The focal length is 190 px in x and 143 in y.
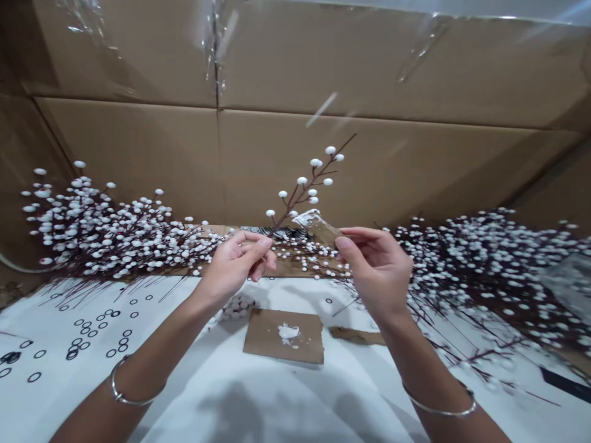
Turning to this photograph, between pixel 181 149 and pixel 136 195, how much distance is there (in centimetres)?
21.2

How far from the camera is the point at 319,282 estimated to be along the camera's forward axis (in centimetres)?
49.6

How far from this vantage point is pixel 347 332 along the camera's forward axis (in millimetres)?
382

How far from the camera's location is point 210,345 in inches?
11.78

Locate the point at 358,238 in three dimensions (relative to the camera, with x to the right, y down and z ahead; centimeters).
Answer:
(7.2, 2.8, 25.3)

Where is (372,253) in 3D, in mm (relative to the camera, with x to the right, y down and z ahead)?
(89, 52, 258)

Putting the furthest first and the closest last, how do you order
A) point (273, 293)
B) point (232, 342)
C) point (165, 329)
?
point (273, 293)
point (232, 342)
point (165, 329)

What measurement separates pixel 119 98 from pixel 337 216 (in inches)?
22.59

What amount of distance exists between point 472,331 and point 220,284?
21.11 inches

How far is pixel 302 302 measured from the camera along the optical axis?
0.429 m

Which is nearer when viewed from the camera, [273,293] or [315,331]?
[315,331]

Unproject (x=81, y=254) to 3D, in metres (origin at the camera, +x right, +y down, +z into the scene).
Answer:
(-0.482, 0.099, 0.349)

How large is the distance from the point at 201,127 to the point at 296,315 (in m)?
0.541

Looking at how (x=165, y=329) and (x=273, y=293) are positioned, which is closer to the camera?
(x=165, y=329)

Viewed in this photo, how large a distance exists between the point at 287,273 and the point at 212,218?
0.284 m

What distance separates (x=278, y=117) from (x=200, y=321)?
45.6 cm

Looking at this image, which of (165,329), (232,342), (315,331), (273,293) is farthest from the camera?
(273,293)

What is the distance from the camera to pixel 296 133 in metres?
0.403

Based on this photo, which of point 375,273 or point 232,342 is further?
point 232,342

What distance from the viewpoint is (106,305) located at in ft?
1.037

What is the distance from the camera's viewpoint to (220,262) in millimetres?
197

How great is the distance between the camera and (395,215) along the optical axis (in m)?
0.628

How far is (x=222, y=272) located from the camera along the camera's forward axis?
7.44 inches
